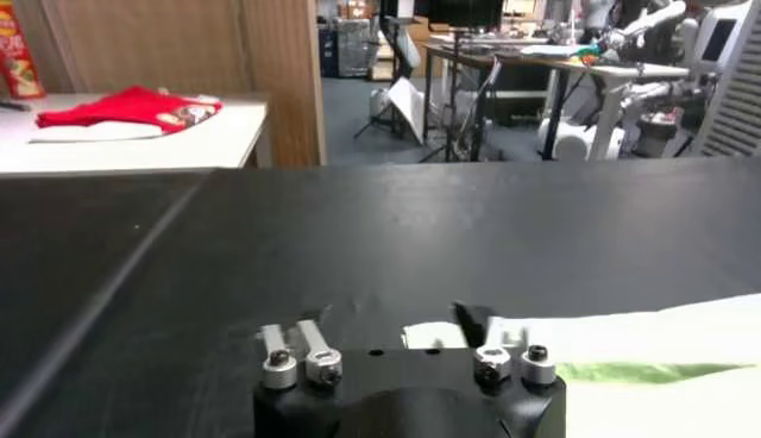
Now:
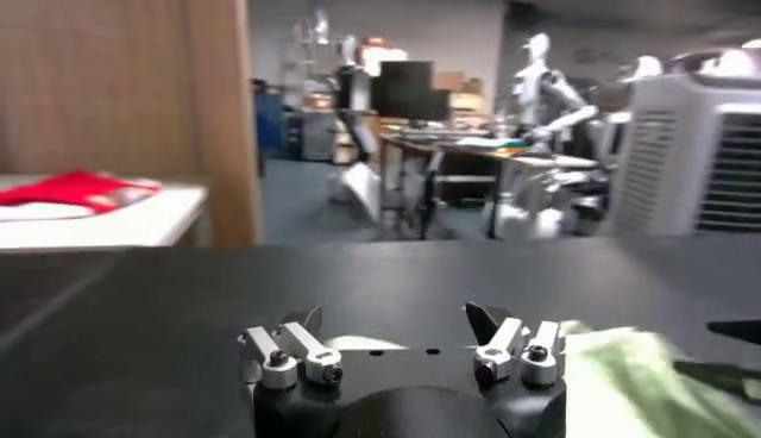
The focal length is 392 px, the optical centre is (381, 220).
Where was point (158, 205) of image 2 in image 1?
[224, 123]
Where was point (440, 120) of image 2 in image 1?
[492, 28]
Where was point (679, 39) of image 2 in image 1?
out of view
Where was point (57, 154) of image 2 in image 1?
[109, 71]
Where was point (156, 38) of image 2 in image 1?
out of view
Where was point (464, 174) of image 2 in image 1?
[514, 89]
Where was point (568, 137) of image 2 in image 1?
[646, 42]
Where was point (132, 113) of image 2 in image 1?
[178, 23]
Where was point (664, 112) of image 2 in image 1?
out of view
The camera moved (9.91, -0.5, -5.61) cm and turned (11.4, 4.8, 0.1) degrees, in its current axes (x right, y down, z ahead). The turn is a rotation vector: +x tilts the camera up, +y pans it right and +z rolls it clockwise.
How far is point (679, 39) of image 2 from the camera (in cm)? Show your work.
Match in image 1: out of view, so can't triangulate
Estimated depth ≈ 715.3 cm
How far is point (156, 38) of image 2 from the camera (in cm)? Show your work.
Match in image 1: out of view, so can't triangulate
Estimated depth ≈ 119.3 cm
